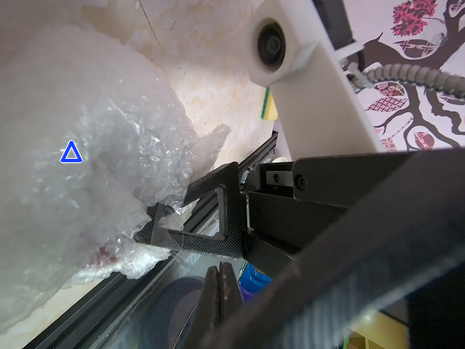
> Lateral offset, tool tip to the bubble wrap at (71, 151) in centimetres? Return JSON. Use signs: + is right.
{"right_cm": -4.8}
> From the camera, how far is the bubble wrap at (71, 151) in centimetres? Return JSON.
{"value_cm": 6.5}
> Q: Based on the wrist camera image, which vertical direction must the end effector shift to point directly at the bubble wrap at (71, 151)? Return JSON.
{"value": "up"}
